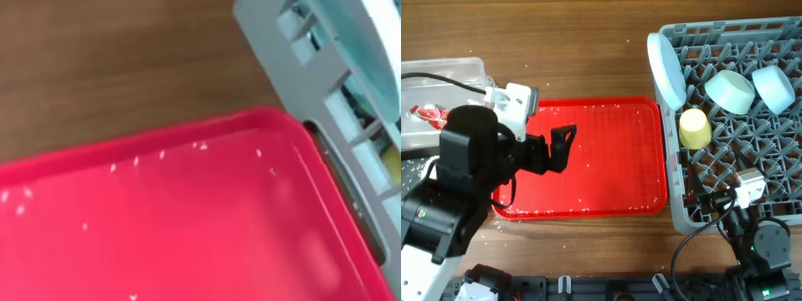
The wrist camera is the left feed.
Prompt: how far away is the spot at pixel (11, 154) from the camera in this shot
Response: ~41.3 centimeters

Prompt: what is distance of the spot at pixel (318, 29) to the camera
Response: ~43.6 centimeters

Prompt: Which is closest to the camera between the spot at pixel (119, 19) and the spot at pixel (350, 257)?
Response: The spot at pixel (350, 257)

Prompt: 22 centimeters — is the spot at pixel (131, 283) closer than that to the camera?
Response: No

